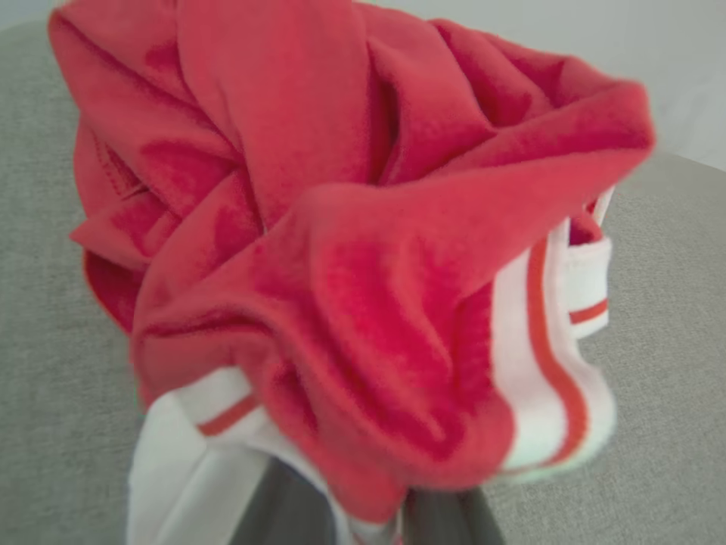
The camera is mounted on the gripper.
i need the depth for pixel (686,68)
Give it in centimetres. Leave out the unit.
47.9
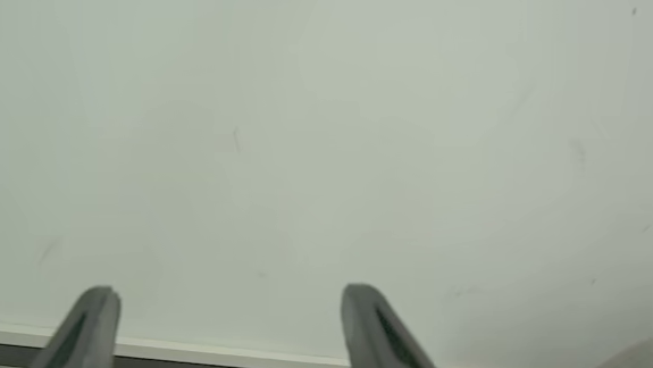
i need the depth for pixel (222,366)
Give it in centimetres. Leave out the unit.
77.2
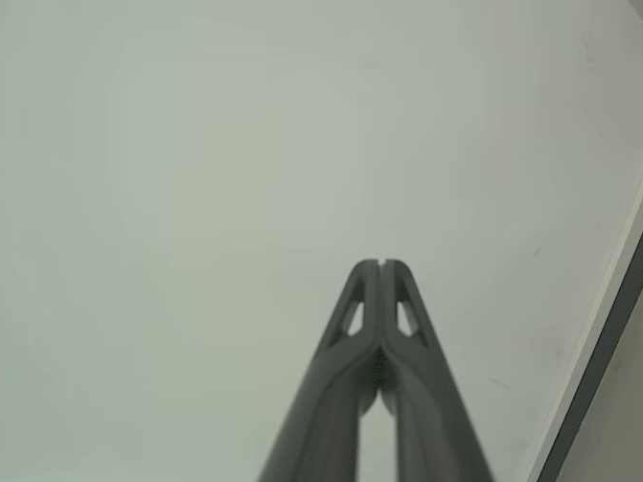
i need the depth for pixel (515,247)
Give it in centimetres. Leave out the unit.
68.9
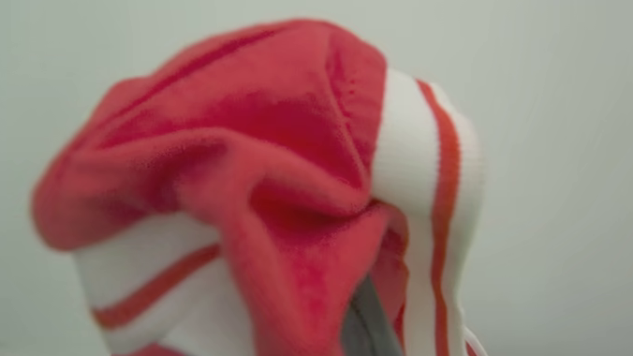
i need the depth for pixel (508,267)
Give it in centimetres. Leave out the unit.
67.0
